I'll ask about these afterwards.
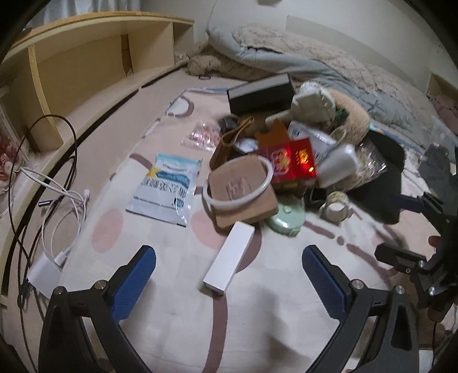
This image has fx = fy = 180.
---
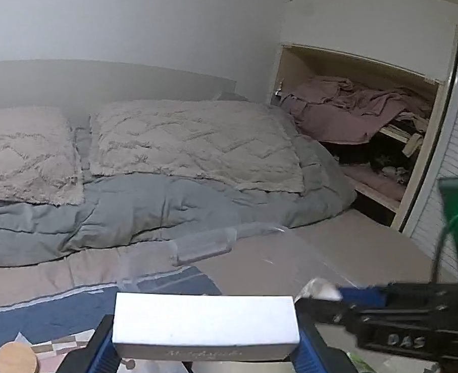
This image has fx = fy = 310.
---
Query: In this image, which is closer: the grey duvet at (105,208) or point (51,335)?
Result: point (51,335)
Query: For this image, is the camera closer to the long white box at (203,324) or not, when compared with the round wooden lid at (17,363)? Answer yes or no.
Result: yes
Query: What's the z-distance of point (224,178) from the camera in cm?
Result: 90.4 cm
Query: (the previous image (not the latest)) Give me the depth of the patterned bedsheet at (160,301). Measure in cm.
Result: 11.7 cm
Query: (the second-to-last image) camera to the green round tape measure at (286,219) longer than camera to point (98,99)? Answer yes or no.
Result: no
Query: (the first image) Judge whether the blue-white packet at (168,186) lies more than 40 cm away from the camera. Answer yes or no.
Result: no
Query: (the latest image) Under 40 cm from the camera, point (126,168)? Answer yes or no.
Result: no
